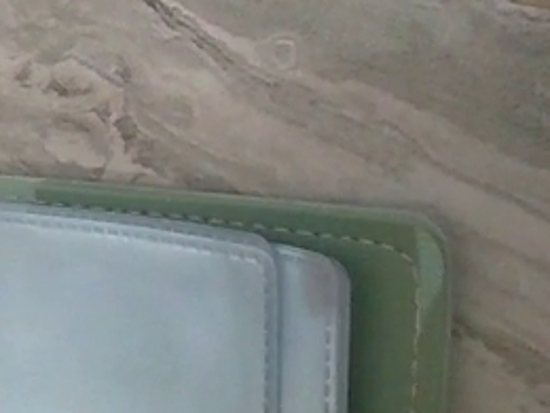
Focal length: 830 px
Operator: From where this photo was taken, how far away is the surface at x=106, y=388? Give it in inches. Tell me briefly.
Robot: Looks like 4.6 inches.
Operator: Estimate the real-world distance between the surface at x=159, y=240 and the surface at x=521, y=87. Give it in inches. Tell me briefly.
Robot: The distance is about 1.9 inches.
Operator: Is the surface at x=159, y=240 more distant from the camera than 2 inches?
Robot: yes
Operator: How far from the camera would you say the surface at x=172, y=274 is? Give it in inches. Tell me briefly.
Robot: Maybe 4.4 inches.
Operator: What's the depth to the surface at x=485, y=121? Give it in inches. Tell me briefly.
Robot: 3.8 inches or so.
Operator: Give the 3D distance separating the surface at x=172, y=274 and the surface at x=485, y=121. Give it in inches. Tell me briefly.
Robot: About 1.8 inches apart.
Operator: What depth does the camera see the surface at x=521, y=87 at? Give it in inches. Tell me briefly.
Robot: 3.7 inches from the camera.
